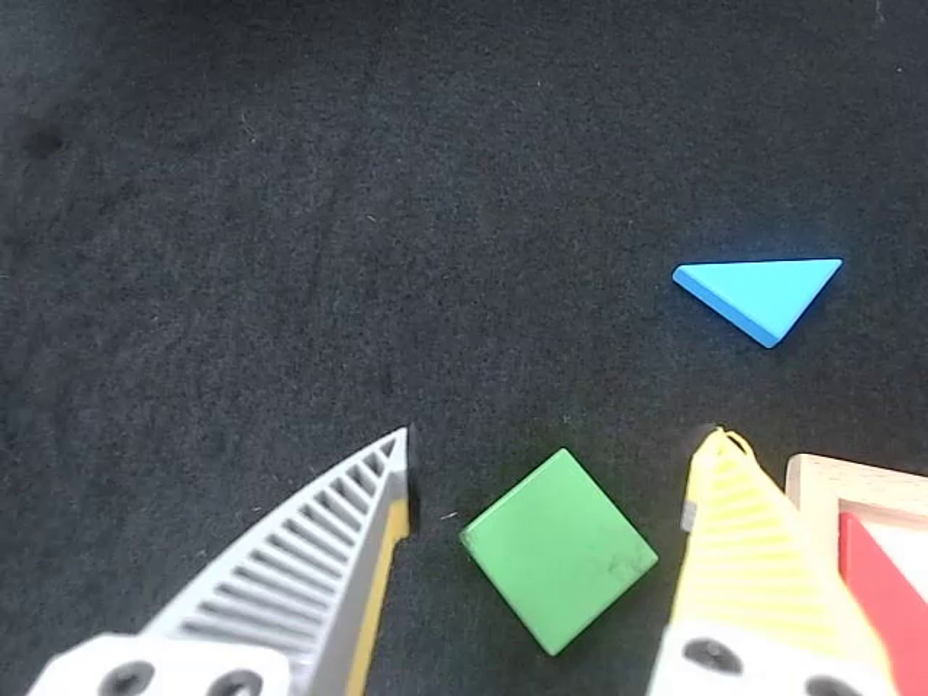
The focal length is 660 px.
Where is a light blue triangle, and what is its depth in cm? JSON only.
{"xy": [761, 290], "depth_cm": 18.7}
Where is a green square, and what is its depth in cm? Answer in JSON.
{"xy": [558, 548], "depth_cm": 16.1}
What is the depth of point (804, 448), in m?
0.177
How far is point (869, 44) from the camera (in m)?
0.228
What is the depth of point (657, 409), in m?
0.182
